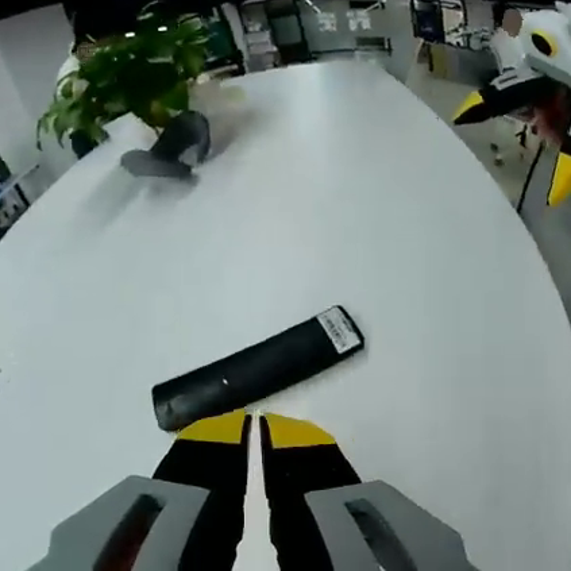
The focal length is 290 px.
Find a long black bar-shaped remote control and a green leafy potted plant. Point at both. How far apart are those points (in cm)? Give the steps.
Long black bar-shaped remote control: pixel (259, 366), depth ≈ 17.7 cm
Green leafy potted plant: pixel (126, 74), depth ≈ 35.4 cm
Offset across the image ≈ 44.6 cm
Depth offset = 35.4 − 17.7 = 17.7 cm
Straight-line distance = √(offset across the image² + depth offset²) = √(44.6² + 17.7²) = 48.0 cm
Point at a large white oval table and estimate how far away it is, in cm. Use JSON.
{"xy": [392, 234], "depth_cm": 24.8}
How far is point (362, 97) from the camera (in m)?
0.550
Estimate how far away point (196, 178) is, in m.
0.425
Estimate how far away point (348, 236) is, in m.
0.259
